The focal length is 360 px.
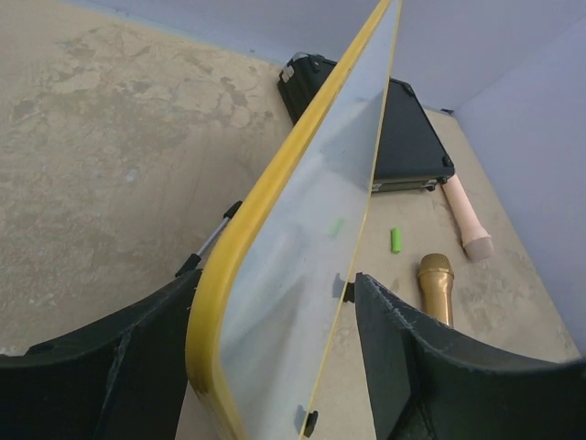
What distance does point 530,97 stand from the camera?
859 millimetres

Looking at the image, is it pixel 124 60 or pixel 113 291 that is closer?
pixel 113 291

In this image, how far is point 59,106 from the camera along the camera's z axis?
31.7 cm

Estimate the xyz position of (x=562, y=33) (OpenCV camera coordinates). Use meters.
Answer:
(0.597, -0.428, 0.800)

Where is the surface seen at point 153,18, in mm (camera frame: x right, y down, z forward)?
(-182, -255, 441)

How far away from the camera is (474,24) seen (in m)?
0.663

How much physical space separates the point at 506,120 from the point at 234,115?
2.529 feet

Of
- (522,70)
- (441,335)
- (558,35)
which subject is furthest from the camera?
(522,70)

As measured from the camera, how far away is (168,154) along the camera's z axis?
0.365 m

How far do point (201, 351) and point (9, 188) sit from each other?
0.921 feet

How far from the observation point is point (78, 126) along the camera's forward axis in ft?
1.048

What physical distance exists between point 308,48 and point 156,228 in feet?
1.340

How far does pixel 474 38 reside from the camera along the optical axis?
0.707 m

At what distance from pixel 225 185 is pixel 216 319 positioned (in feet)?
1.077

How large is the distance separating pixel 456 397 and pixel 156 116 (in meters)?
0.387

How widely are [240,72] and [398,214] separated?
32.1cm

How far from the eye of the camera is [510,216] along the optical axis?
900mm

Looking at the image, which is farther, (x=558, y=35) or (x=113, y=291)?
(x=558, y=35)

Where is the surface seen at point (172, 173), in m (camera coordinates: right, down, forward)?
(-0.127, -0.049, 0.357)

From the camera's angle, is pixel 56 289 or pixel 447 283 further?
pixel 447 283

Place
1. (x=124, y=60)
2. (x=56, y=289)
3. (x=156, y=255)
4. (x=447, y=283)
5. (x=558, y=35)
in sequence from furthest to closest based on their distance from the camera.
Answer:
(x=558, y=35)
(x=447, y=283)
(x=124, y=60)
(x=156, y=255)
(x=56, y=289)

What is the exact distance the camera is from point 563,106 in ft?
2.660

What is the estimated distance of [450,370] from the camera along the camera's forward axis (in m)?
0.063
